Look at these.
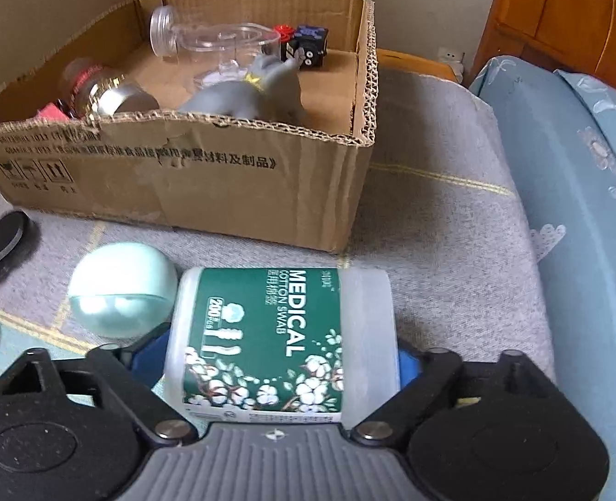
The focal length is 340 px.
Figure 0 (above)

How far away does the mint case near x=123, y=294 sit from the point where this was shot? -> about 5.5 in
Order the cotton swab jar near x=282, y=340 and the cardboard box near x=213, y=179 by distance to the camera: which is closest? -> the cotton swab jar
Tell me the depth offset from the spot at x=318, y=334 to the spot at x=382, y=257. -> about 2.8 in
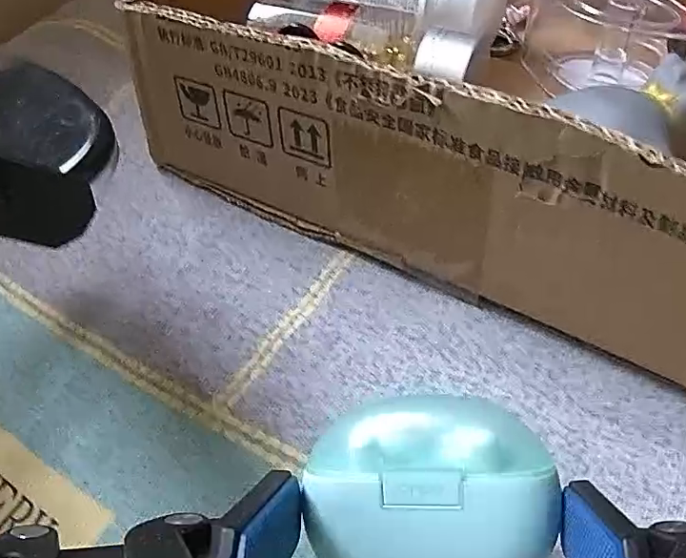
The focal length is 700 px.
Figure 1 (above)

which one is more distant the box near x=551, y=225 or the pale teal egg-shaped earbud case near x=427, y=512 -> the box
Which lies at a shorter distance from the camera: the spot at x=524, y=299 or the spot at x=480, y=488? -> the spot at x=480, y=488
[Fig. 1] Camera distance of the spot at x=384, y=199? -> about 8.9 in
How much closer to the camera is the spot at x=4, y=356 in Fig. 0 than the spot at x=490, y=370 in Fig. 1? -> 3.4 in
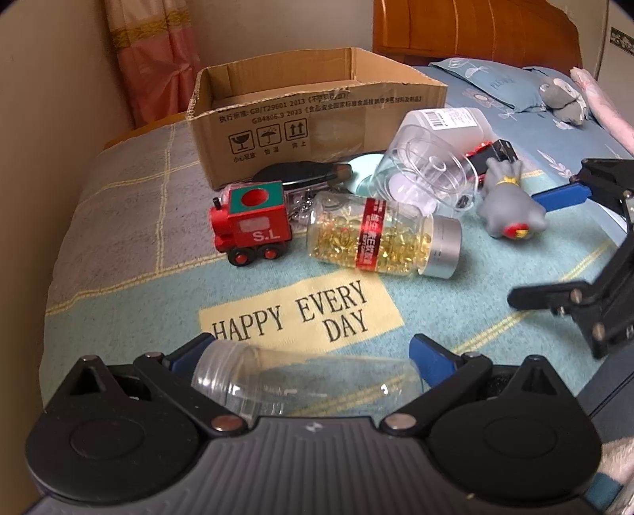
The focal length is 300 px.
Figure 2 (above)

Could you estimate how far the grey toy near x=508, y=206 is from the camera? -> about 7.2 in
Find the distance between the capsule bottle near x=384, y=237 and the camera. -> about 6.4 in
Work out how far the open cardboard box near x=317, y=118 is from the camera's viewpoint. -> about 9.1 in
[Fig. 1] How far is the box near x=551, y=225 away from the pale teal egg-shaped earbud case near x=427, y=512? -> about 3.9 in
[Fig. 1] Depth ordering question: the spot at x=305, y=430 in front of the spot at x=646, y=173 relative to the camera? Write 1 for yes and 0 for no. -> 0
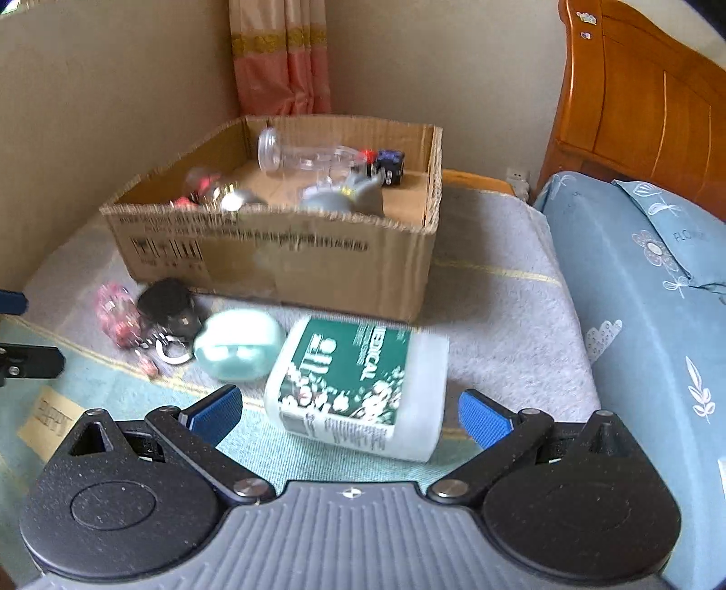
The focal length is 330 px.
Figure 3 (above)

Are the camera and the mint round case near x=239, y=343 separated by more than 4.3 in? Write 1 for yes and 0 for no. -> 1
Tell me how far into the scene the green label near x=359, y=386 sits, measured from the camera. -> about 5.9 in
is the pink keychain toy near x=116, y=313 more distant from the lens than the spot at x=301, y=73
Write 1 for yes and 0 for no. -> 0
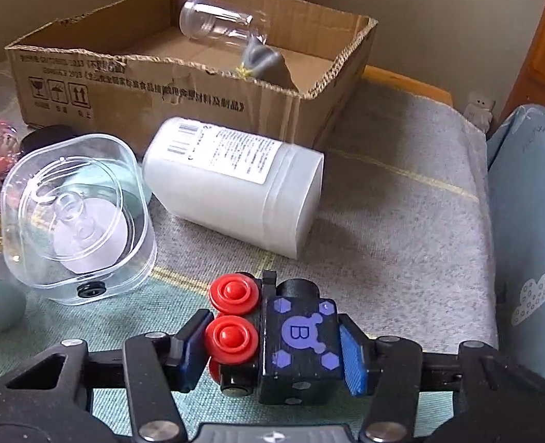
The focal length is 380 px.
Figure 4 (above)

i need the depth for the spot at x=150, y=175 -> about 7.2 in
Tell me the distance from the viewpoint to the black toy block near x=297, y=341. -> about 4.6 in
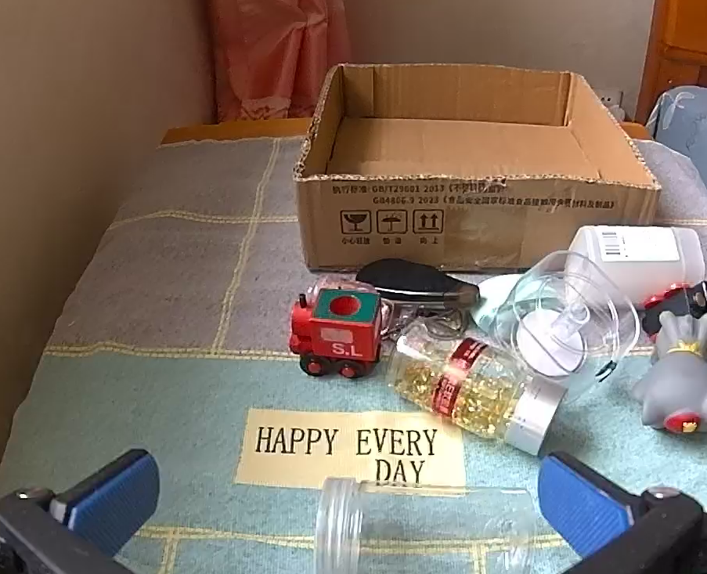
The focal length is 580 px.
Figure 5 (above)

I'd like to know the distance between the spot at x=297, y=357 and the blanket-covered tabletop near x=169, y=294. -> about 4.4 in
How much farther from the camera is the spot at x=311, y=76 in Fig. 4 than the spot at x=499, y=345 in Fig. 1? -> 5.4 in
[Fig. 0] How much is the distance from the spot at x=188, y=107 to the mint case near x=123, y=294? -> about 4.1 in
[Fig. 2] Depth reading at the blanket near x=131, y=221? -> about 9.4 in
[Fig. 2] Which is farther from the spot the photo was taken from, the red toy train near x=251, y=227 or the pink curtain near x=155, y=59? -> the pink curtain
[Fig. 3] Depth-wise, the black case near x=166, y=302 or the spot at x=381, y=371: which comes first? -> the spot at x=381, y=371
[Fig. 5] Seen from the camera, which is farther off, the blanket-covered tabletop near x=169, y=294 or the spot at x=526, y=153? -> the spot at x=526, y=153
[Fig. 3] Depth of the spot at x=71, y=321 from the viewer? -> about 8.9 in
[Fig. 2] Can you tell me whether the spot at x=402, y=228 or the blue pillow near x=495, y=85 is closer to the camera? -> the spot at x=402, y=228
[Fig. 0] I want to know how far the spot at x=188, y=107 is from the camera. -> about 6.6 in
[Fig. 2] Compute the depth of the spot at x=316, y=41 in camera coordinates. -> about 36.4 in
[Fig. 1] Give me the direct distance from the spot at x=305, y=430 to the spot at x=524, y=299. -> about 3.1 in
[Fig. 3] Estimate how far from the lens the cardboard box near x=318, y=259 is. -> about 7.8 in
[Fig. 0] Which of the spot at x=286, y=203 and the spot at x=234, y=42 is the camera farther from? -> the spot at x=234, y=42
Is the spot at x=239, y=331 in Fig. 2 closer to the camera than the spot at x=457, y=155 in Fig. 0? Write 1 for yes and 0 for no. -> 1
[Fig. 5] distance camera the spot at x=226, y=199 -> about 19.5 in
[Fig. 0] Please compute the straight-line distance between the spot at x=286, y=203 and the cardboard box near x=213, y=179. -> about 1.3 in
